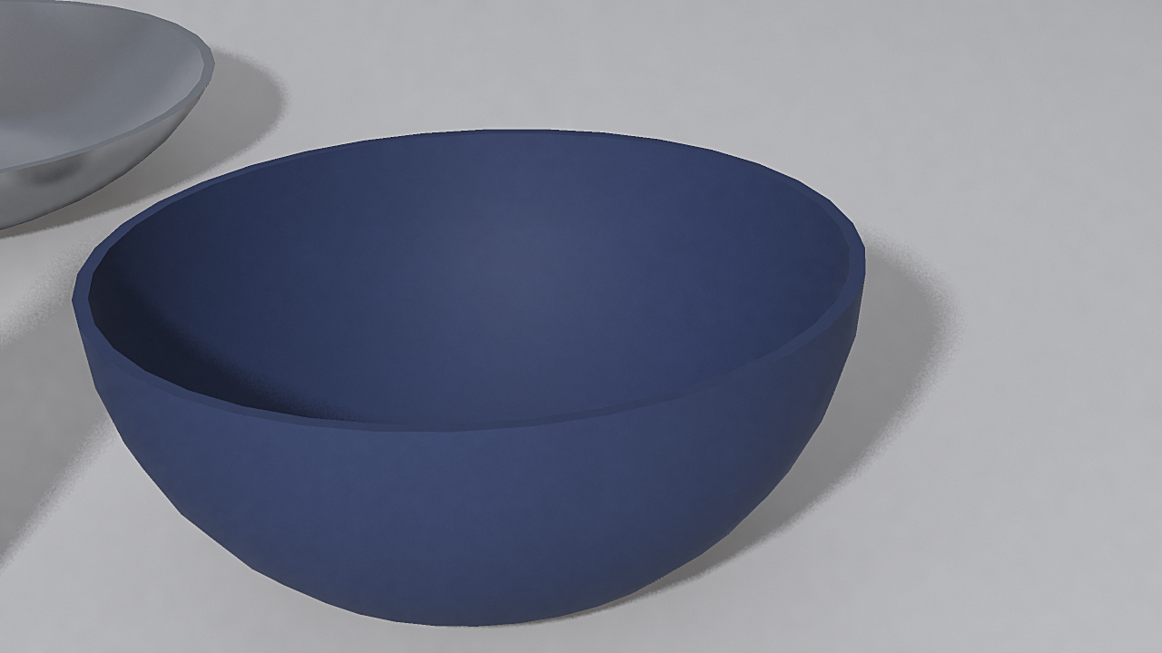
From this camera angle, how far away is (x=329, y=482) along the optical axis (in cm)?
46.6

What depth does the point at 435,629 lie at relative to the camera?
20.44 inches

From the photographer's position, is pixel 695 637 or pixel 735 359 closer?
pixel 695 637

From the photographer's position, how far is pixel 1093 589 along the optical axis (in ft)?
1.720

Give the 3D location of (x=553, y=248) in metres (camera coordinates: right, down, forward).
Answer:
(-0.006, -0.017, 0.594)

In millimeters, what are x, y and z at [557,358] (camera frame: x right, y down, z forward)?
(-5, 7, 590)

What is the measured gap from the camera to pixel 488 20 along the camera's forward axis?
0.875 metres

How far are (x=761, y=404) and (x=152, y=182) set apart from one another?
31.2 centimetres

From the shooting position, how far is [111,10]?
79.3cm

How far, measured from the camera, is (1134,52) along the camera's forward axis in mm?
822

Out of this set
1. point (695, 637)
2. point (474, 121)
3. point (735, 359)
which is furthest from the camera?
point (474, 121)

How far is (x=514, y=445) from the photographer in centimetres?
45.9

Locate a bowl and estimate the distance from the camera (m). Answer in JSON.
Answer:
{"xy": [467, 335], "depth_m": 0.593}

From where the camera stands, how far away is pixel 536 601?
49.2 cm

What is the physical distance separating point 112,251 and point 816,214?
13.9 cm

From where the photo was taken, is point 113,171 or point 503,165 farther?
point 113,171

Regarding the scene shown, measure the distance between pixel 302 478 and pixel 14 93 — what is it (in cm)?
35.8
